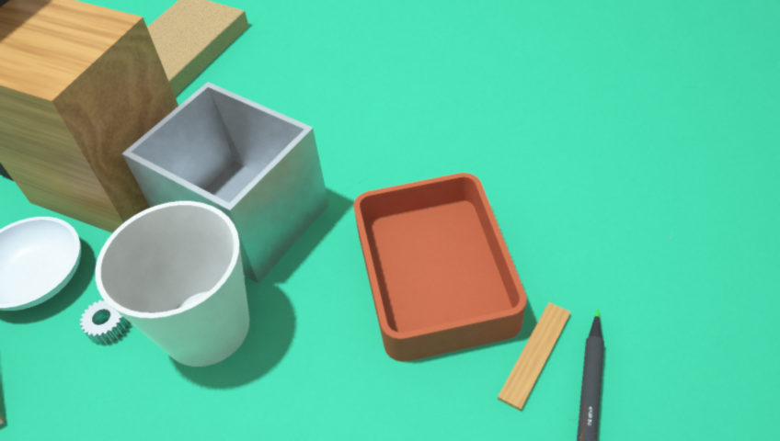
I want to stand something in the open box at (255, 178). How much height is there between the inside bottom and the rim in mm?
81mm.
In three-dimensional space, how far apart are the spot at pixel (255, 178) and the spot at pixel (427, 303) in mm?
146mm.
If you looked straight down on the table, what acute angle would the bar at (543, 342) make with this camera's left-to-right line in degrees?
59 degrees.
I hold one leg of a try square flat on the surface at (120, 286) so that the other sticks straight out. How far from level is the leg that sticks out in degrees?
9 degrees.
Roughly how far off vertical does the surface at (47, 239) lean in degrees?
50 degrees.
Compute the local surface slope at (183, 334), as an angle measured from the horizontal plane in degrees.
81 degrees.
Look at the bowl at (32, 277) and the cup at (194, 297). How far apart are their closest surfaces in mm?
72mm.
